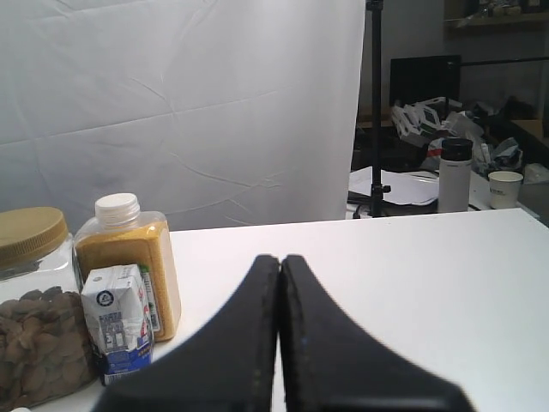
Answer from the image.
[INFO] point (113, 346) camera range (millimeters): 395
[INFO] point (341, 178) distance from lens (millimeters): 1096
[INFO] depth offset point (531, 171) relative to point (30, 163) (millimeters): 2511
